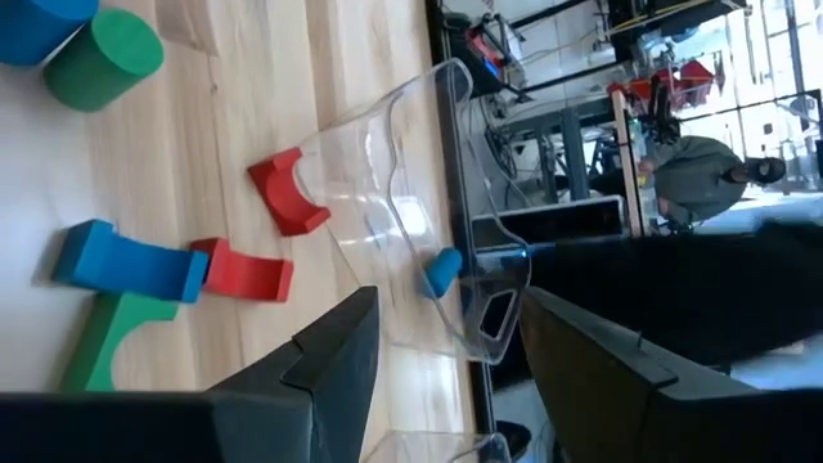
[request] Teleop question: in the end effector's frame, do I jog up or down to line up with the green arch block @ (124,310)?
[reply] down
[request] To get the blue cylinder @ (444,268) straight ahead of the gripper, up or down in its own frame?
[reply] down
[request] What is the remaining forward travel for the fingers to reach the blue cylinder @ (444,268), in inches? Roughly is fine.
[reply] 13 in
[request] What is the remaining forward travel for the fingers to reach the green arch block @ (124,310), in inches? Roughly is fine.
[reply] 3 in
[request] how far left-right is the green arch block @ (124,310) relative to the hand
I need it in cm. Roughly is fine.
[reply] 16 cm left
